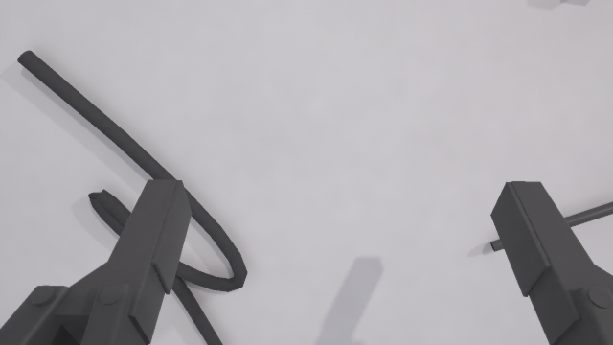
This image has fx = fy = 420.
<question>Estimate depth: point 439,130.</question>
<answer>approximately 17.5 cm</answer>
<question>From where this photo was taken, how far away is point 324,101?</question>
<answer>approximately 17.1 cm</answer>
<question>Estimate, in the real 3D scene, the distance from point 248,287 to point 585,166.</question>
<answer>approximately 16.4 cm</answer>
<question>What's the spatial distance between point 186,181 and point 612,273?</question>
<answer>approximately 20.7 cm</answer>
<question>Identify the one closer to the camera: point 585,166 or point 248,287.</question>
<answer>point 585,166</answer>
<question>distance from camera to point 612,273?</question>
<answer>approximately 20.0 cm</answer>
